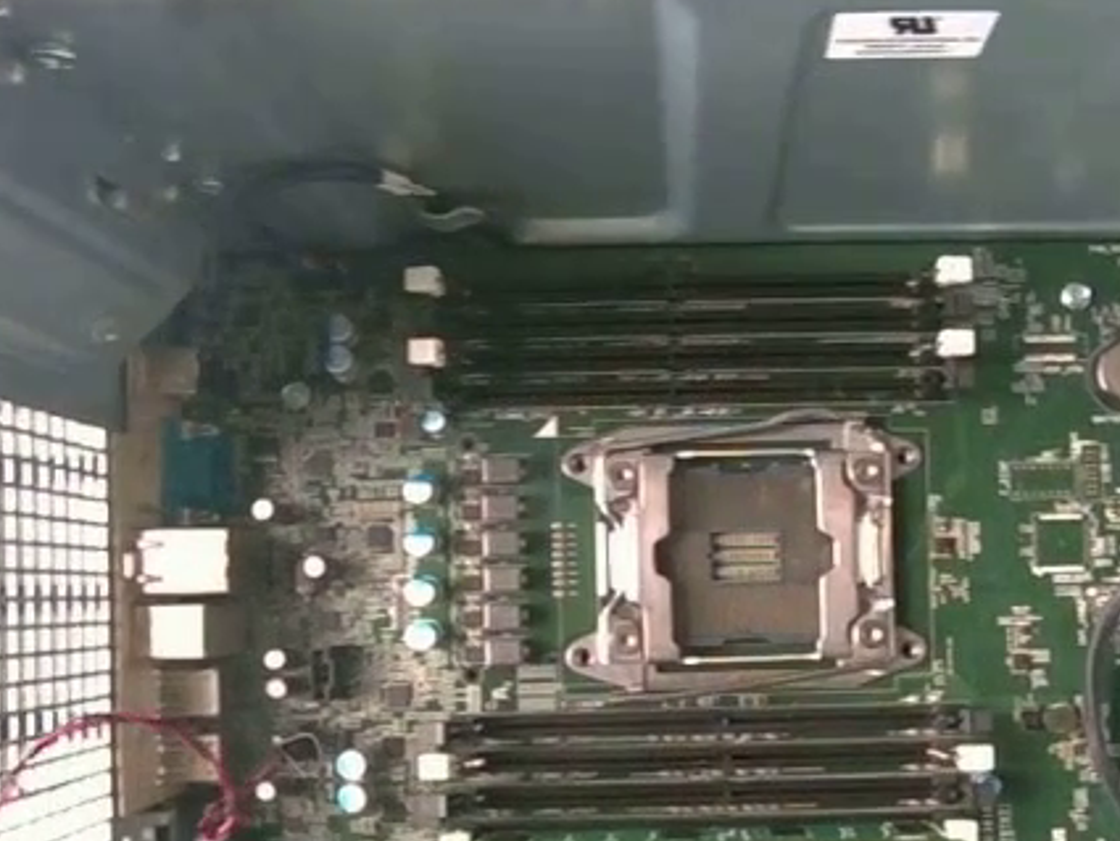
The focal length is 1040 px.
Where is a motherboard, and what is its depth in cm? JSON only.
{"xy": [675, 583], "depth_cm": 30.2}
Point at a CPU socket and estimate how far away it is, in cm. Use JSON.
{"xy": [747, 539], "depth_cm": 30.3}
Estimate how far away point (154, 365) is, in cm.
28.3
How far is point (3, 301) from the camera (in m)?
0.206
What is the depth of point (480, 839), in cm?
28.7
